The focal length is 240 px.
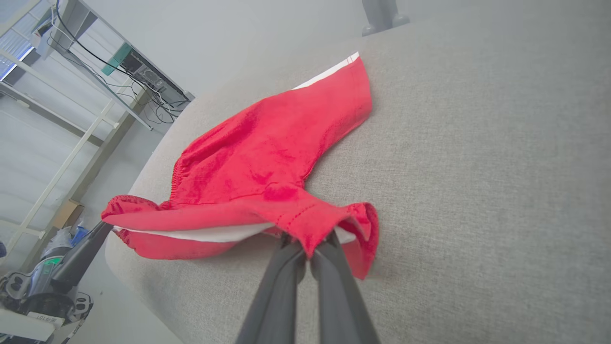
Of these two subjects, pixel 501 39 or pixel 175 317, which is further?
pixel 175 317

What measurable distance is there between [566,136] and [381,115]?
14.2 centimetres

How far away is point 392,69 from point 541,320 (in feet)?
0.881

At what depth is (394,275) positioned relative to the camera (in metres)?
0.164

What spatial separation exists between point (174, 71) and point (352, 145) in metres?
1.140

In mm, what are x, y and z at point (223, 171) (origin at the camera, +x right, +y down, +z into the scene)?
(-108, -24, 310)

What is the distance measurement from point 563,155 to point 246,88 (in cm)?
48.6

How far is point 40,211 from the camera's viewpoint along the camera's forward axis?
1.792 m

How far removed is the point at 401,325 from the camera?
150mm

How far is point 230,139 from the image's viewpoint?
1.077 ft

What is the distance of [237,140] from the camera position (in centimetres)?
33.0

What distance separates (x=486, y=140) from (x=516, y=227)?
68mm

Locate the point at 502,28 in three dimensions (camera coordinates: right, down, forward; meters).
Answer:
(0.192, -0.157, 0.217)

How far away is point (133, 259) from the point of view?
0.407 meters

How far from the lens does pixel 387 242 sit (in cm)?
17.6

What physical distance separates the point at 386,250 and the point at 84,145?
2.706 m

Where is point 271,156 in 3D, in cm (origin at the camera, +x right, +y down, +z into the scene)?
(-4.0, -3.9, 27.8)

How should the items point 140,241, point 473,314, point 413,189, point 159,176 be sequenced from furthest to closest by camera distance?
point 159,176, point 140,241, point 413,189, point 473,314

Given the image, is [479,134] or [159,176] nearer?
[479,134]

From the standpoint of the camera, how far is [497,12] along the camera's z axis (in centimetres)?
23.4

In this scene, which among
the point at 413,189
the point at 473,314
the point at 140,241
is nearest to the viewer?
the point at 473,314

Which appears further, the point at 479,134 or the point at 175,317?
the point at 175,317

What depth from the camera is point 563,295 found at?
112 millimetres
